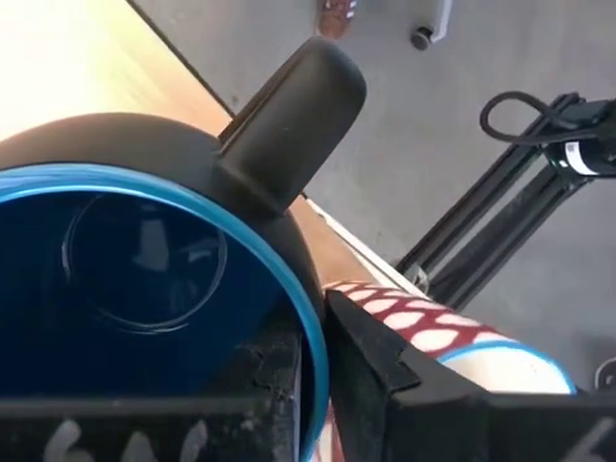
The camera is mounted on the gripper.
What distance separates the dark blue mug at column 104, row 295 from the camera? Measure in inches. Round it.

5 inches

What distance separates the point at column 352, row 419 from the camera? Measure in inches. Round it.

3 inches

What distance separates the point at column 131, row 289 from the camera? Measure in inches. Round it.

5 inches

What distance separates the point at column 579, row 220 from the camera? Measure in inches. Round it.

61 inches

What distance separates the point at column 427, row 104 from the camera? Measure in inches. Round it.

52 inches

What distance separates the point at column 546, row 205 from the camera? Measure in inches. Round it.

17 inches

